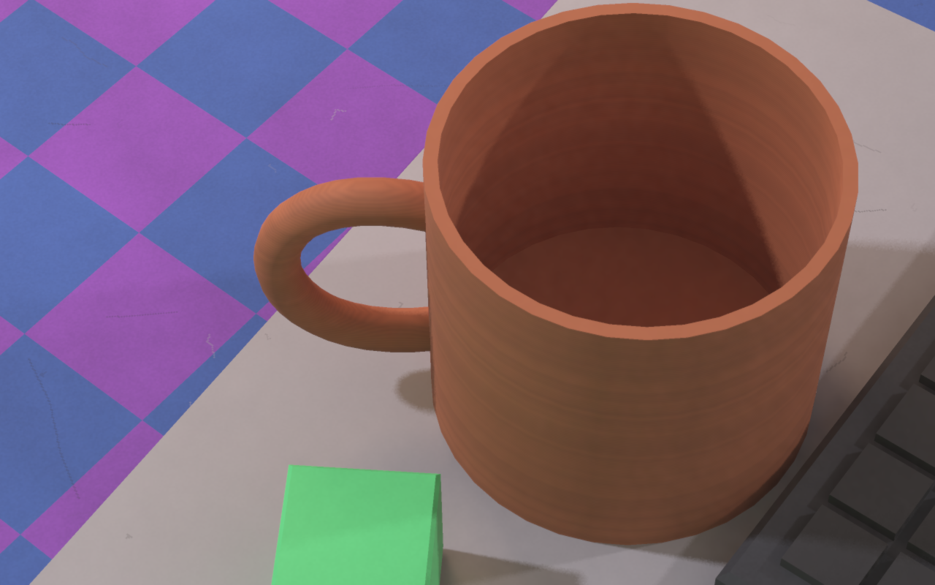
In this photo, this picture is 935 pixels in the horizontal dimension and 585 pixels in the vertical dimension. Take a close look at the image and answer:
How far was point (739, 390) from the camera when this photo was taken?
0.442 metres

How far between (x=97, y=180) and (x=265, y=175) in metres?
0.041

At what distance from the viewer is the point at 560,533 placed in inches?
19.02

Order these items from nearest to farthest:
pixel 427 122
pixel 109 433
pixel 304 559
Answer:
pixel 304 559 < pixel 109 433 < pixel 427 122

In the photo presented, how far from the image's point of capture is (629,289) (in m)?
0.517

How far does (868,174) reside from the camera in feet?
1.779

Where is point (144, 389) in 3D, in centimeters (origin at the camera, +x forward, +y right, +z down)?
(50.8, -7.3, 2.2)

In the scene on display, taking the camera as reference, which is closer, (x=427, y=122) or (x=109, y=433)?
(x=109, y=433)

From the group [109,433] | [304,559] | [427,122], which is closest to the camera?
[304,559]

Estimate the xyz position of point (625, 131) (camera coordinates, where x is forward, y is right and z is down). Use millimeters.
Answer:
(500, 35, -36)

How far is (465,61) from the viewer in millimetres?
566

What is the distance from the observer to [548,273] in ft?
1.707

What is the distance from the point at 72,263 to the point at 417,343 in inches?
3.68

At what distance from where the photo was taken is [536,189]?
20.04 inches

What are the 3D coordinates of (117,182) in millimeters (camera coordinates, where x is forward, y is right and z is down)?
(543, -85, -27)

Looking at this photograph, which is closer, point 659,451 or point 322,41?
point 659,451

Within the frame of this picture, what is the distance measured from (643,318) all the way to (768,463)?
0.053 meters

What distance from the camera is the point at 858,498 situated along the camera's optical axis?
469 millimetres

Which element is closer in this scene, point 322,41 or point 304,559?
point 304,559

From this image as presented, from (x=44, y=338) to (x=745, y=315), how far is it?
0.177 metres

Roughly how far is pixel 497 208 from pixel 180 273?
8.0cm

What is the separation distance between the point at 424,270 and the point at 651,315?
5.5cm

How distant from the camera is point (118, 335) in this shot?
20.33 inches
